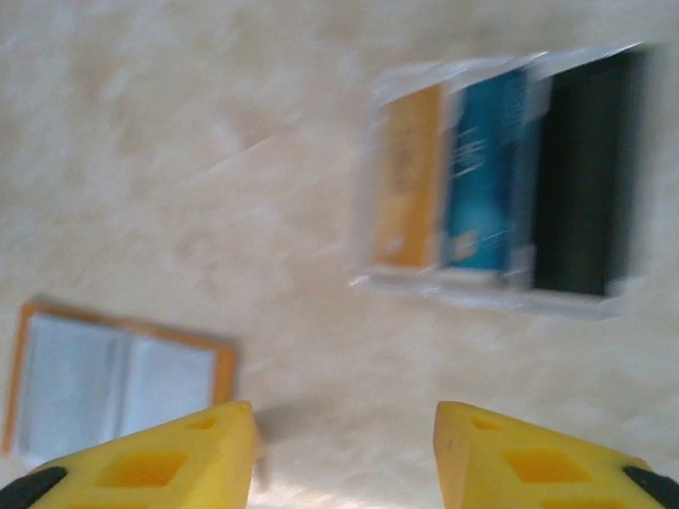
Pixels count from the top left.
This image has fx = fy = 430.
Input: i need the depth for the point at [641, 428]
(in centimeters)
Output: 20.9
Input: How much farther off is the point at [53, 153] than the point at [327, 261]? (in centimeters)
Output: 4.8
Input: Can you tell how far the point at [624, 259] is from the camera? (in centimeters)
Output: 15.0
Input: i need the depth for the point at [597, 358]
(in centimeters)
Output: 21.5
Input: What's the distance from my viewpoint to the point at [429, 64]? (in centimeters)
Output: 23.9
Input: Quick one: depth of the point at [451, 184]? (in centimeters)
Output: 19.0
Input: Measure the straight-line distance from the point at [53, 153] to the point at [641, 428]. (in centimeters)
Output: 38.9
